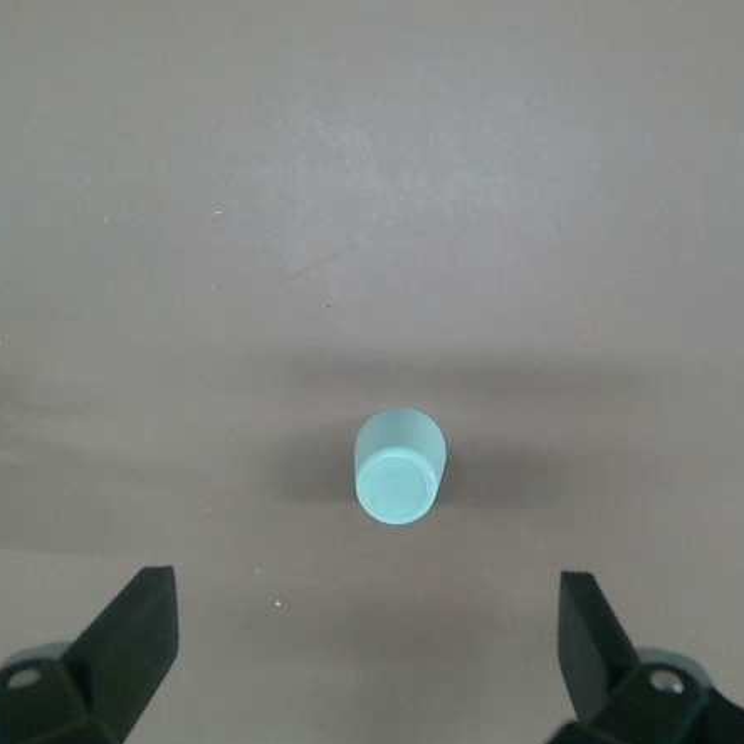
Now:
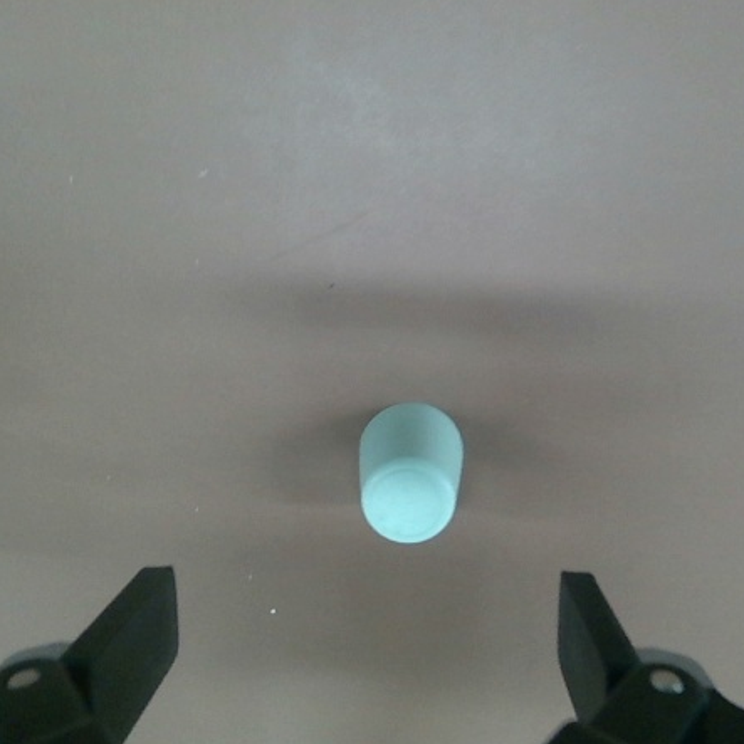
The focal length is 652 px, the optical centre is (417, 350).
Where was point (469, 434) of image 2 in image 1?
[454, 439]
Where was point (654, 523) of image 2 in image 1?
[620, 514]
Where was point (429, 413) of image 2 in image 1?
[416, 415]
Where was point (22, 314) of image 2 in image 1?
[60, 336]
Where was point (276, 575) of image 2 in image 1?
[280, 570]
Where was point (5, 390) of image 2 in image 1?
[42, 403]
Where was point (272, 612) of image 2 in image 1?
[277, 604]
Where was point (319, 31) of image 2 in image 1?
[317, 93]
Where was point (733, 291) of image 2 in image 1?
[676, 304]
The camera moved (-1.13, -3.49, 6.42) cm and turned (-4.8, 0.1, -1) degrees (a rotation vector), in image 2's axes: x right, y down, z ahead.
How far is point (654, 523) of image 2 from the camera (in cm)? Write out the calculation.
In image 1: (620, 514)
Lens distortion: small
With the camera's turn undone = (620, 514) rotated by (4.8, -0.1, 1) degrees = (613, 460)
Disparity in y = 460 - 523 = -63 px
Pixels from centre = 460 - 350 = 110 px
Depth = (focal length * move down - pixels from centre * move ahead) / disparity = (652 * (-3.49) - 110 * 6.42) / (-63) = (-2275.48 - 706.2) / (-63) = -2981.68 / (-63) = 47.3 cm
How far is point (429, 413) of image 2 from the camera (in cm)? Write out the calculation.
In image 1: (416, 415)
Lens distortion: small
With the camera's turn undone = (416, 415) rotated by (4.8, -0.1, 1) degrees = (414, 360)
Disparity in y = 360 - 413 = -53 px
Pixels from centre = 360 - 350 = 10 px
Depth = (focal length * move down - pixels from centre * move ahead) / disparity = (652 * (-3.49) - 10 * 6.42) / (-53) = (-2275.48 - 64.2) / (-53) = -2339.68 / (-53) = 44.1 cm
